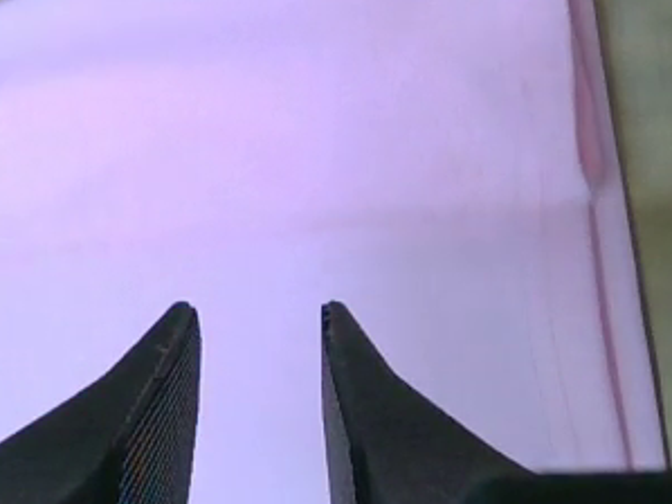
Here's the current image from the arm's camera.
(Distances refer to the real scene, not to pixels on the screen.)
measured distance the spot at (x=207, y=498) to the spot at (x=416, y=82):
152 mm
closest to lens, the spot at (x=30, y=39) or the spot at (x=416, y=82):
The spot at (x=416, y=82)
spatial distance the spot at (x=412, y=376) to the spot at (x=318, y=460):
43 mm
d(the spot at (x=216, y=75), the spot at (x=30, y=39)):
81 mm
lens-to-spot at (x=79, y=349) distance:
303 mm
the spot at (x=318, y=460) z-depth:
257 mm
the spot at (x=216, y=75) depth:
248 mm
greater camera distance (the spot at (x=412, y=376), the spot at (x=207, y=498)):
The spot at (x=207, y=498)
